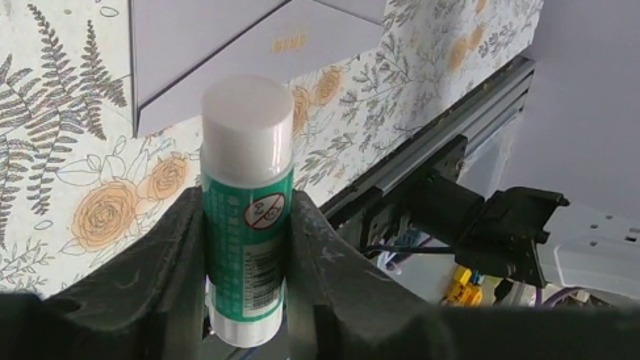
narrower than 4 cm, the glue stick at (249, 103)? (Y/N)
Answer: Y
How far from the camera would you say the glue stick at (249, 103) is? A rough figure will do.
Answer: roughly 11 cm
